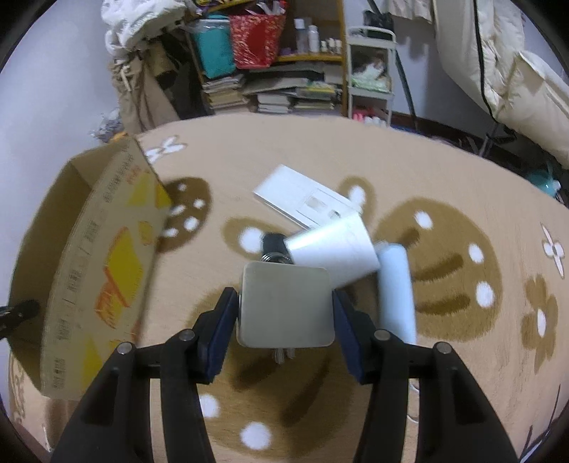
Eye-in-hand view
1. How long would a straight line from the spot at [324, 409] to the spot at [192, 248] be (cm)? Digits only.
19.2
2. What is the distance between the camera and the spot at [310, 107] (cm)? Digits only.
89.6
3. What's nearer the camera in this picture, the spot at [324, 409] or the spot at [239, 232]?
spot at [324, 409]
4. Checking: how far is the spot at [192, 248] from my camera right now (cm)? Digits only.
21.2
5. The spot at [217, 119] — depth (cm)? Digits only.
38.0
